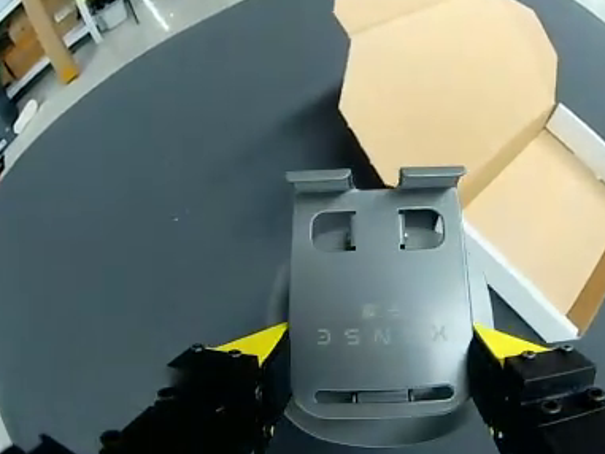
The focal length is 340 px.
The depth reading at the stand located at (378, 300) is four inches.
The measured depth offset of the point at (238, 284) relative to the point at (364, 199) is six inches.
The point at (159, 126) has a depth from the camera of thirteen inches.
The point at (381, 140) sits eight inches from the camera.
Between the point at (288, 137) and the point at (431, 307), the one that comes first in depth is the point at (431, 307).
